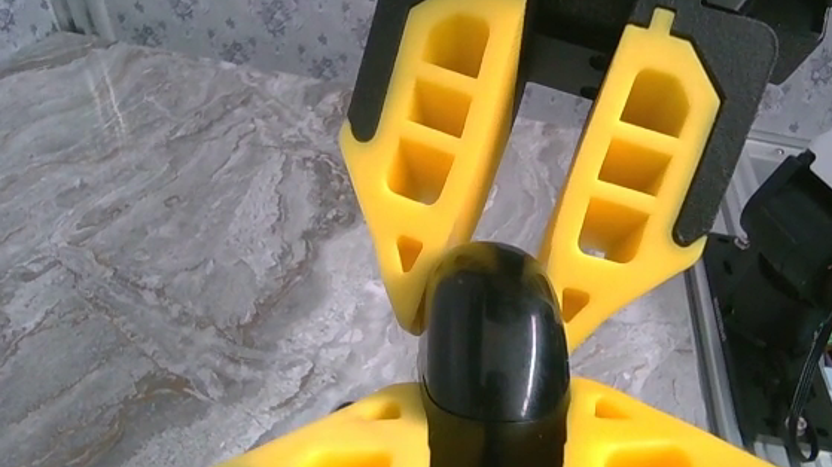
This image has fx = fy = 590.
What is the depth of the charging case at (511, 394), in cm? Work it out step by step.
True size ≈ 2.0 cm
Opposite edges: (421, 394), (569, 394)
Size in pixels = 569 - 421 = 148 px
Distance = focal length · true size / size in pixels = 590 · 2.0 / 148 = 8.0 cm
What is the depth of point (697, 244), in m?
0.100
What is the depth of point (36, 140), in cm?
52.2
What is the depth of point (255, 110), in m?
0.601
